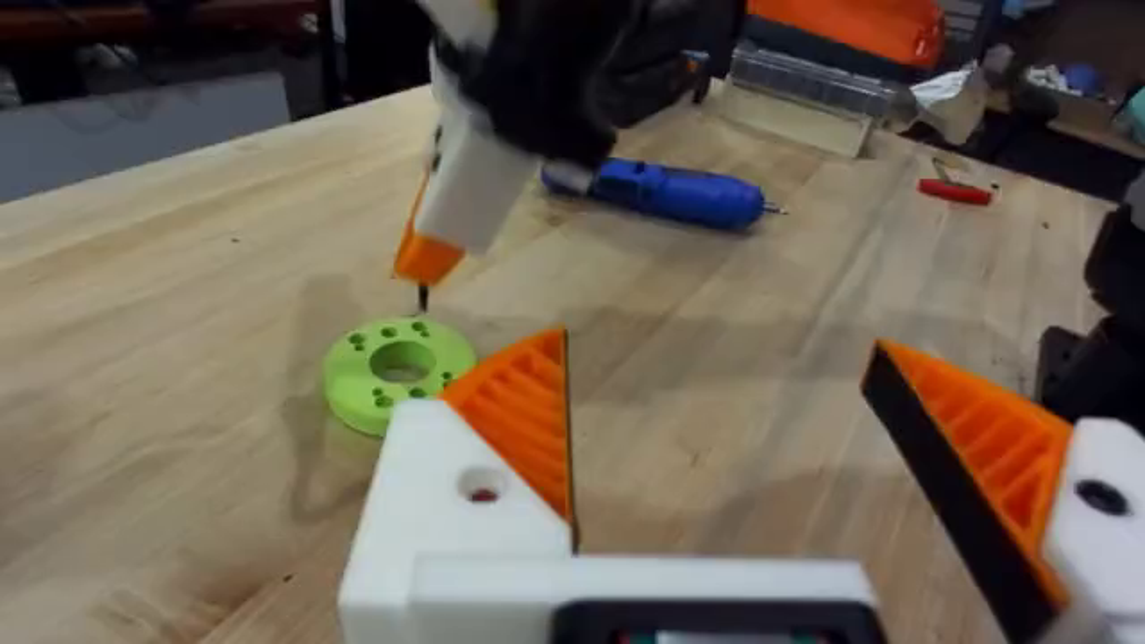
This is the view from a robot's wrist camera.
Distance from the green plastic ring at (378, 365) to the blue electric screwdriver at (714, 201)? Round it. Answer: 34 cm.
